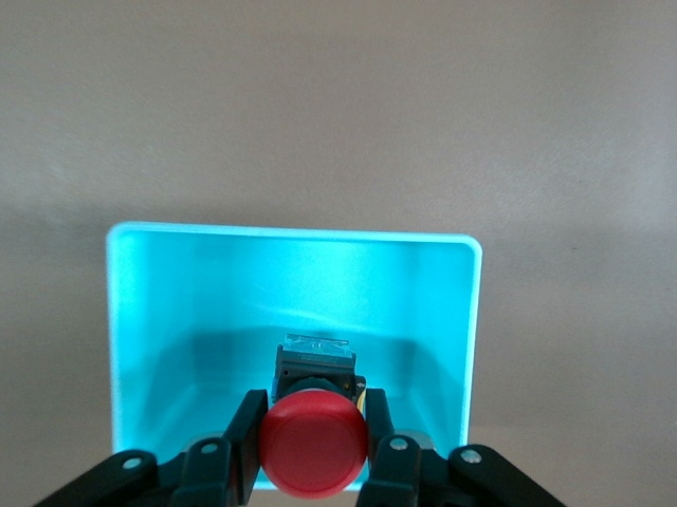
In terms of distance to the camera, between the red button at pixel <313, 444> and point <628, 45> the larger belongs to point <628, 45>.
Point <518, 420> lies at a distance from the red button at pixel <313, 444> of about 0.158 metres.
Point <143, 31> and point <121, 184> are 0.079 metres apart.
